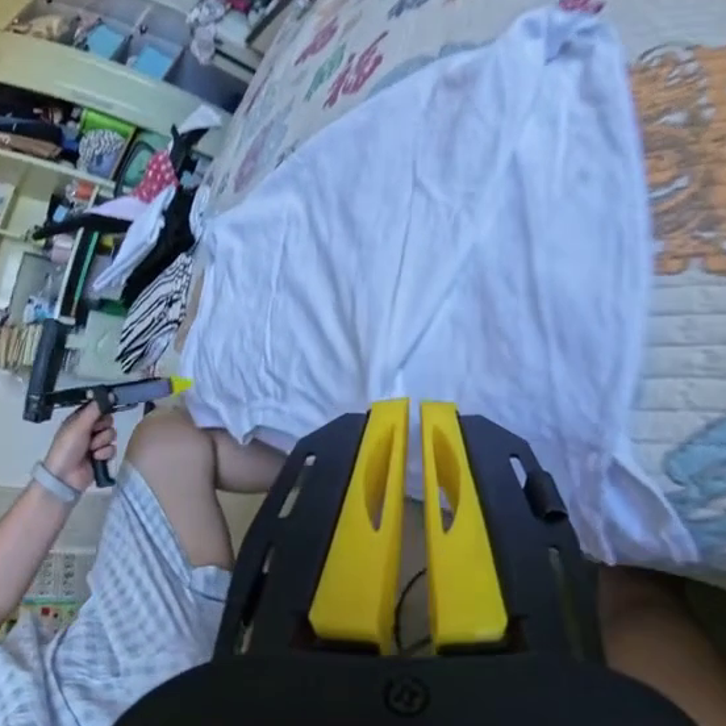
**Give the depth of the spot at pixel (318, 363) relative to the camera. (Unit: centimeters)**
The depth is 27.7 centimeters.

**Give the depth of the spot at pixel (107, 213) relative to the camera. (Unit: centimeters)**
The depth is 107.8 centimeters.

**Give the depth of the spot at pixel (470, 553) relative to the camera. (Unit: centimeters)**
The depth is 6.5 centimeters.

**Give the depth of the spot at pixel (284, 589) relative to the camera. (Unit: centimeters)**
The depth is 6.1 centimeters.

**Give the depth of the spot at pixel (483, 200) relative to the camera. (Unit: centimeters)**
The depth is 19.0 centimeters.

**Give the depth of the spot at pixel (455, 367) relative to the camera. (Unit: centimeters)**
The depth is 17.9 centimeters.

